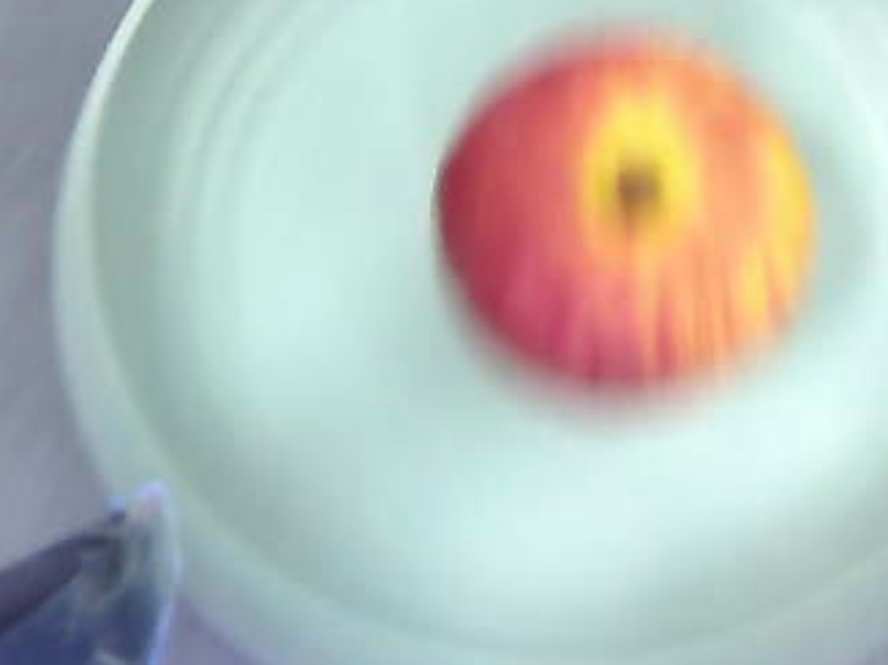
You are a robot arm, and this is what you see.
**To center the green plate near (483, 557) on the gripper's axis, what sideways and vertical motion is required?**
Left 2.6 cm, down 7.5 cm.

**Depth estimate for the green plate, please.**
26.3 cm.

